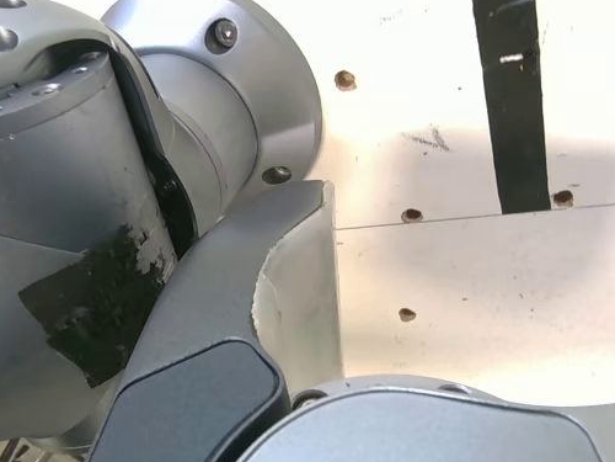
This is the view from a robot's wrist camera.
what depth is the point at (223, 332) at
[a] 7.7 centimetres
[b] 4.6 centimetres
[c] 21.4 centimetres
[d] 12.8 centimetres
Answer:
[a] 7.7 centimetres
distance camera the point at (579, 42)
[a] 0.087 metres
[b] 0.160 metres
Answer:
[b] 0.160 metres
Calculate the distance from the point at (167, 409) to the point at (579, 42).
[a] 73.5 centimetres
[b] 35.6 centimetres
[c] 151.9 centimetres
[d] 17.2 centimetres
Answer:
[d] 17.2 centimetres
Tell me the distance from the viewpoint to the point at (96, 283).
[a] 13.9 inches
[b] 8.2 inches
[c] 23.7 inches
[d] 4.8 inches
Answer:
[d] 4.8 inches
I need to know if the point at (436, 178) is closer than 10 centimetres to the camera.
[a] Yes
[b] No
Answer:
[b] No
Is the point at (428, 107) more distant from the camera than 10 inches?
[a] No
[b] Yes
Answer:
[a] No
